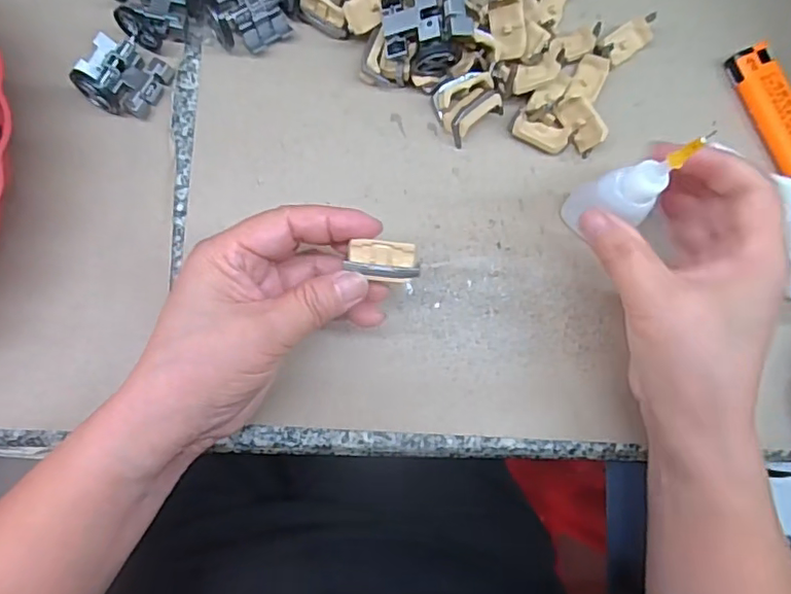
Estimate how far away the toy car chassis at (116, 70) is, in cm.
31.1
